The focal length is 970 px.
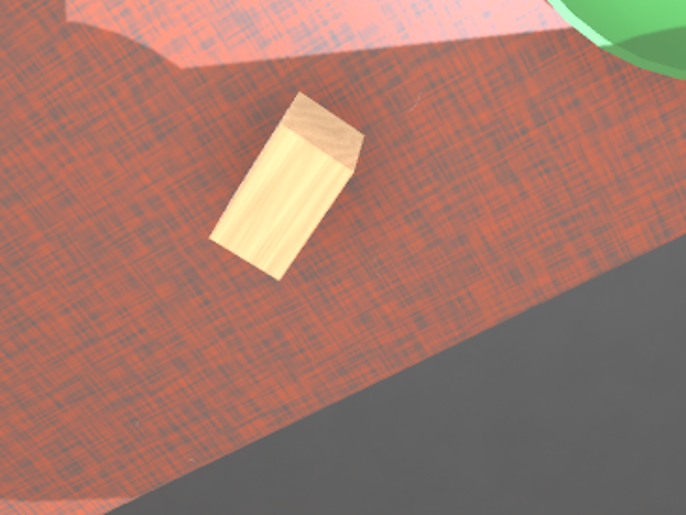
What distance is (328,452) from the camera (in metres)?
1.193

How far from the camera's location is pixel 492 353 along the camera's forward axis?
1.114 meters

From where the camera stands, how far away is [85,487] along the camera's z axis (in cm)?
45.9

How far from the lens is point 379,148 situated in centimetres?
37.8
